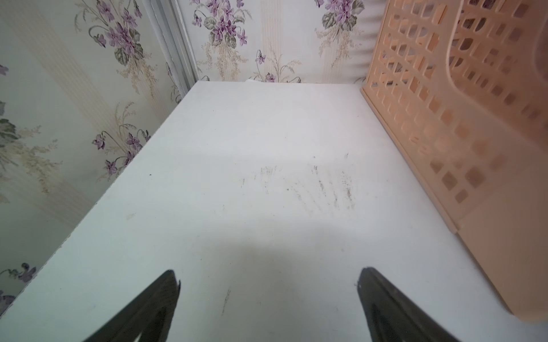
- Homework: given the wrist camera view, must the robot's hand move up or down to point directly at the peach slotted file holder @ (455, 88)?
- up
- Robot self-check: advance 20cm in gripper direction; still short of the peach slotted file holder @ (455, 88)?
- no
- Tell me whether the peach slotted file holder @ (455, 88) sits left of the fingers.
- no
